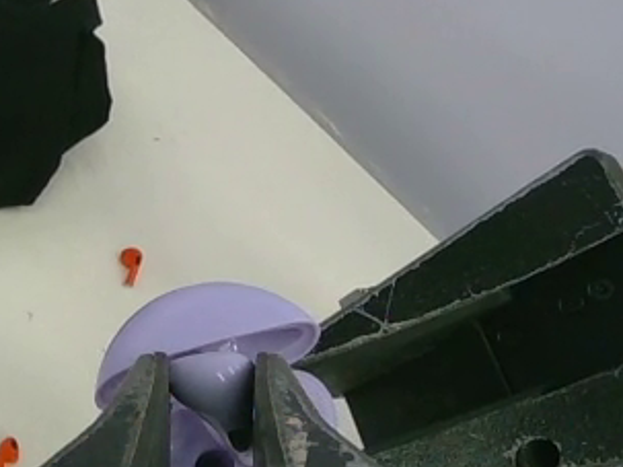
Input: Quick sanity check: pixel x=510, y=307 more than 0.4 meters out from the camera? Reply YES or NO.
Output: NO
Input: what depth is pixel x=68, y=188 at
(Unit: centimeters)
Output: 61.1 centimeters
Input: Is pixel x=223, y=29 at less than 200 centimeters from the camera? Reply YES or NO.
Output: YES
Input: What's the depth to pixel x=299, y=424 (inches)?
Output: 4.2 inches
